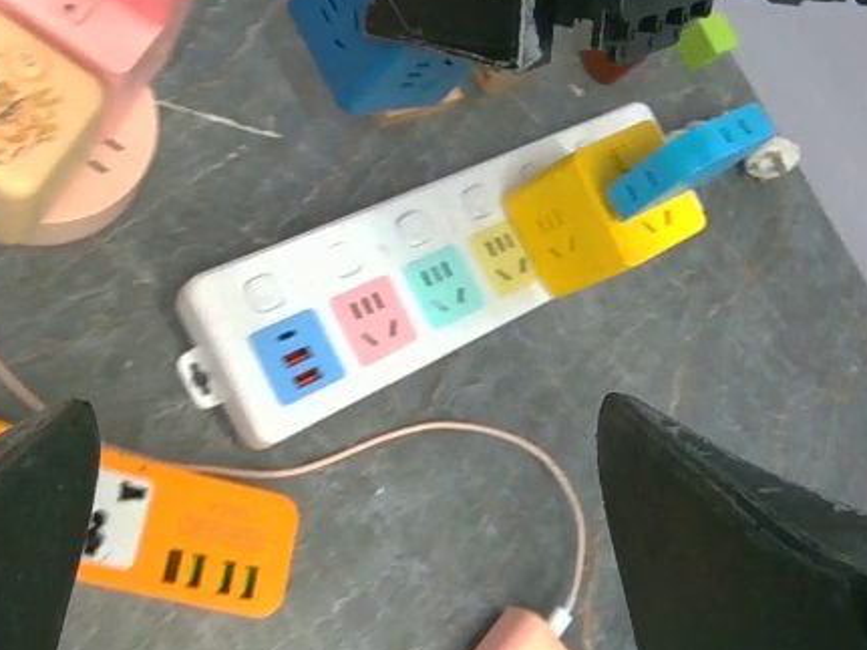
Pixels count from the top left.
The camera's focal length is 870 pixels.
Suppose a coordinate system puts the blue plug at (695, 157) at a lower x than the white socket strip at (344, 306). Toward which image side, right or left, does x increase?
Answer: Left.
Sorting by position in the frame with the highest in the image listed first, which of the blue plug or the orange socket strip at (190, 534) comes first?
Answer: The blue plug.
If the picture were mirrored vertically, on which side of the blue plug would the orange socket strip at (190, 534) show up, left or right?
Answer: Left.
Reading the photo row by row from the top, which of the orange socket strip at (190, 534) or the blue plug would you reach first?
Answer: The blue plug.
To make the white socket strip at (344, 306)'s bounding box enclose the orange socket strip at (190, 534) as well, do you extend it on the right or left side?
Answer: Left.
